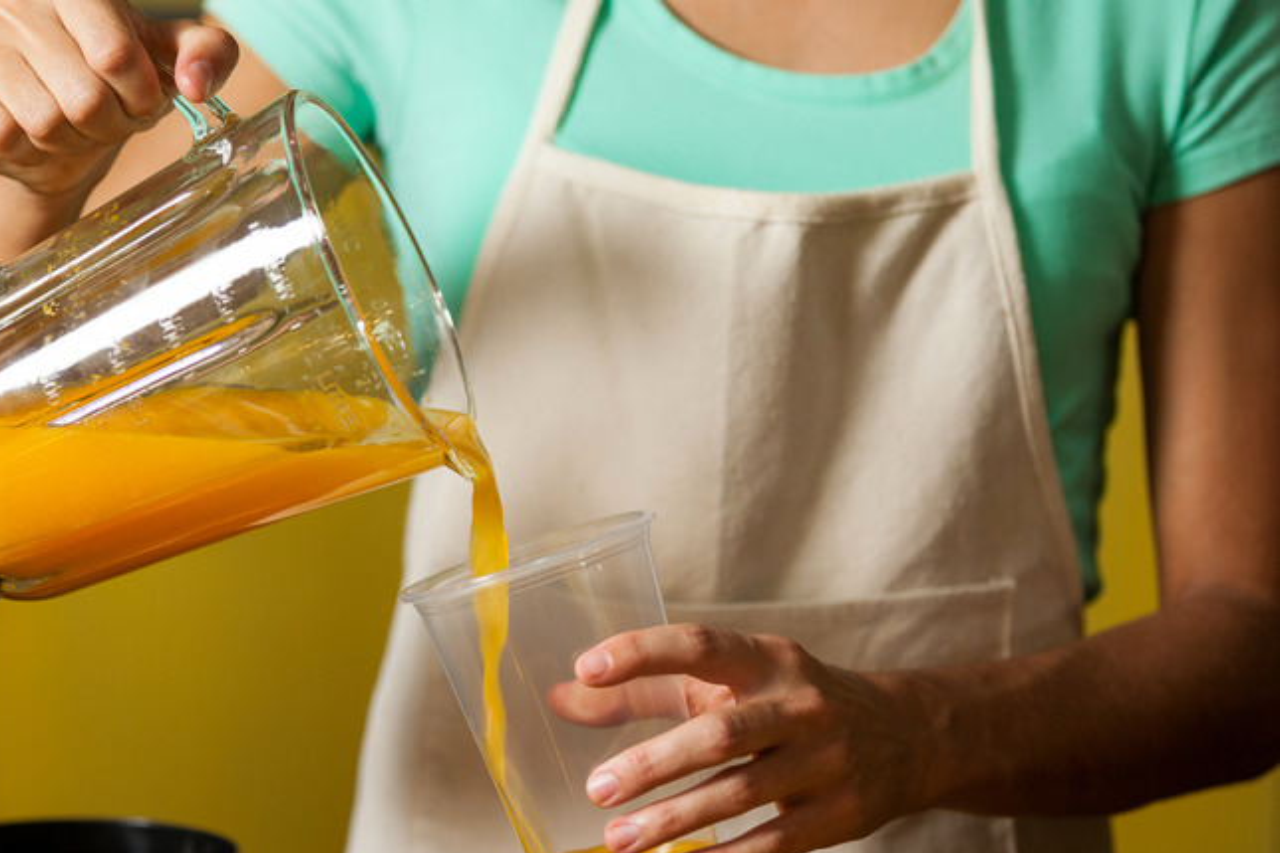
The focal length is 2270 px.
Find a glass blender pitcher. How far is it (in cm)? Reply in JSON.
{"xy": [136, 378], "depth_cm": 77.3}
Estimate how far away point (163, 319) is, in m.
0.77
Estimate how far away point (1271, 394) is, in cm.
103.0
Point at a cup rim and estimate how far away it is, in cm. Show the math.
Position in the image: (535, 559)
Opposite edges: (398, 599), (654, 519)
Apparent size = √((654 − 398)² + (599 − 519)²) = 268 px
Physical size ≈ 9.4 cm
Depth = focal length × physical size ÷ apparent size = 2270 × 9.4 ÷ 268 = 79.6 cm
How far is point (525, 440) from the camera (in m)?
1.04
